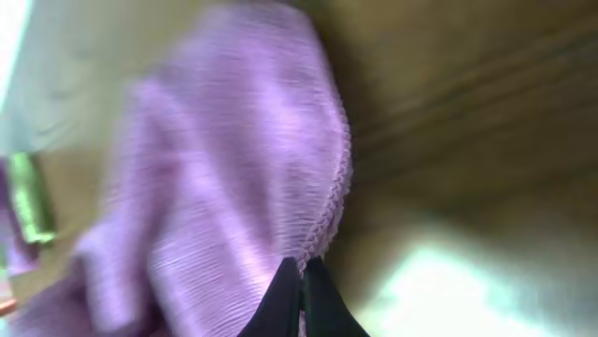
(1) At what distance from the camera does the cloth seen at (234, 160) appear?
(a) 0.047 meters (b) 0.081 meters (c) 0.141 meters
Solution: (c)
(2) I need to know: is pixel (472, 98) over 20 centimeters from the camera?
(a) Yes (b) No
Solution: (b)
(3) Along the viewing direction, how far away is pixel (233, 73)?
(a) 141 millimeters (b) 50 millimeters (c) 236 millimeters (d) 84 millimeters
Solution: (a)
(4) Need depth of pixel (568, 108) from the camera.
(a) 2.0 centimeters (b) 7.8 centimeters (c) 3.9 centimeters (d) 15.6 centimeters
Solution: (b)
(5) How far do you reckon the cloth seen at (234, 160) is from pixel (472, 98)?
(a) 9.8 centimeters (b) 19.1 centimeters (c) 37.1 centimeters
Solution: (a)
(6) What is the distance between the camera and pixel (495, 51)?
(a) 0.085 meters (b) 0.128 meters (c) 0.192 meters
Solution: (a)
